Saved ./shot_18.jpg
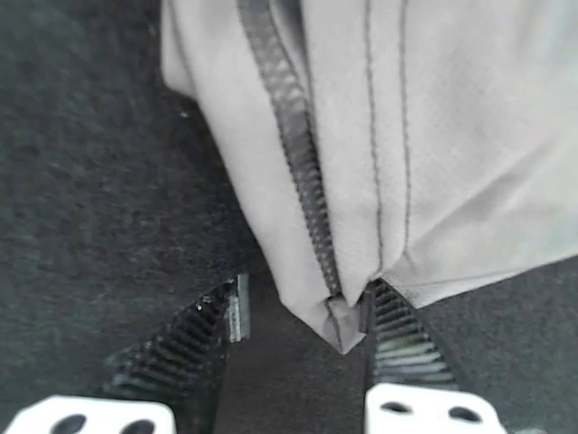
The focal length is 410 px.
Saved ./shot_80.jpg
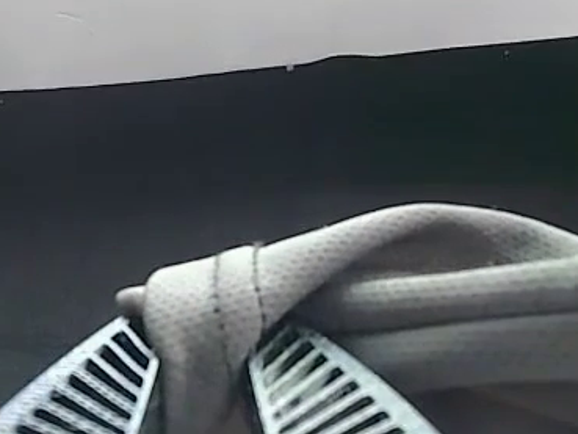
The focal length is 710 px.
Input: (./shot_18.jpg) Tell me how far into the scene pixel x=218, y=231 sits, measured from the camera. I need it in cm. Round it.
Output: 13cm.
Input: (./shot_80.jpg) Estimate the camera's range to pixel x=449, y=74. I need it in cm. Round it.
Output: 69cm.
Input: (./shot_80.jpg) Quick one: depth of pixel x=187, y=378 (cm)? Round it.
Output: 12cm.
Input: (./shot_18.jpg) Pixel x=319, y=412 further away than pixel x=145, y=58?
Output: Yes.
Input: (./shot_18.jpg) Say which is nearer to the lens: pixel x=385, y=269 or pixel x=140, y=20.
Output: Pixel x=140, y=20.
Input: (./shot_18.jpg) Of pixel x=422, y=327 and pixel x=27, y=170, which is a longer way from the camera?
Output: Pixel x=27, y=170.
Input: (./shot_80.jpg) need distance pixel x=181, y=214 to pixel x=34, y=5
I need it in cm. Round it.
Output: 26cm.
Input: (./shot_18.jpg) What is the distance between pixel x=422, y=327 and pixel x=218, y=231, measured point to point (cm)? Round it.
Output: 6cm.
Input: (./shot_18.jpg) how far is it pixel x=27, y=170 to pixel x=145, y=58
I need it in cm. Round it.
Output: 5cm.
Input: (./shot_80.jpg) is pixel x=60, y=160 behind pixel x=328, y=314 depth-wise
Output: Yes.
